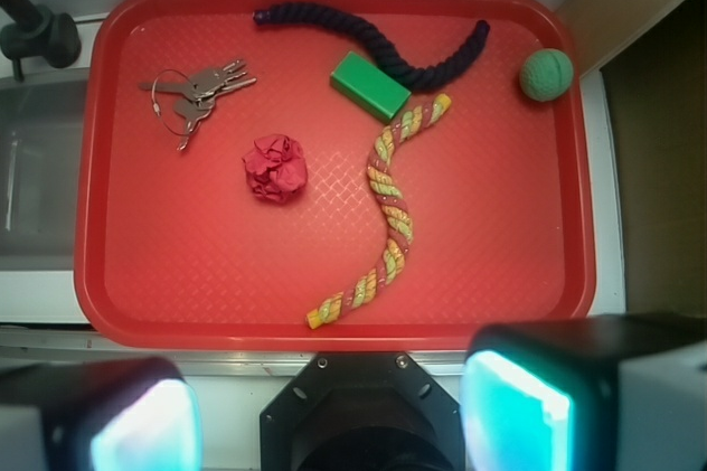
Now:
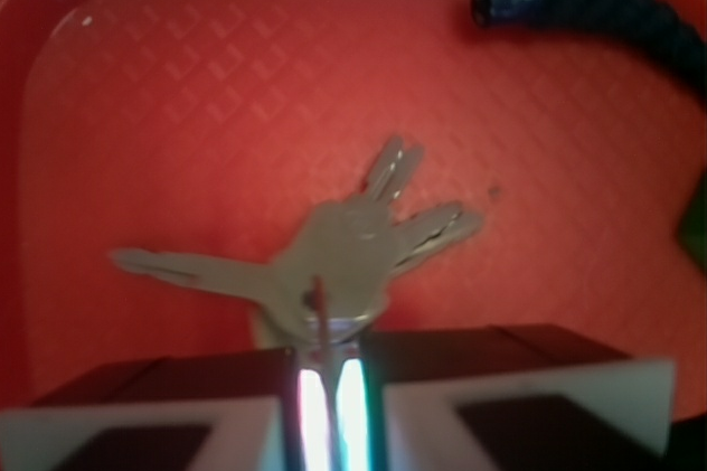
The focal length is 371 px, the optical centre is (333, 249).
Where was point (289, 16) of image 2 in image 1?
[207, 24]
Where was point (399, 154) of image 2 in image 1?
[239, 62]
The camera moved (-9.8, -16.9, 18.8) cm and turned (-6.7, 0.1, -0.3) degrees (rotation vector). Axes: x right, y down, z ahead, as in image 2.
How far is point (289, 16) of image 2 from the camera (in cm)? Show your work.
Same point in image 1: (207, 24)
Lens distortion: too large to triangulate
Depth by eye ~ 9.7 cm
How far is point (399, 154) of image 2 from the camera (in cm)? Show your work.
Same point in image 1: (239, 62)
Lens distortion: small
Corrected for the turn = (239, 62) rotated by (6.7, -0.1, 0.3) degrees = (233, 3)
Shift in x = 233 - 399 = -166 px
Pixels from centre = 233 - 333 = -100 px
Depth = (focal length * move right - pixels from centre * move ahead) / shift = (371 * (-9.8) - (-100) * 18.8) / (-166) = (-3635.8 - (-1880)) / (-166) = -1755.8 / (-166) = 10.6 cm
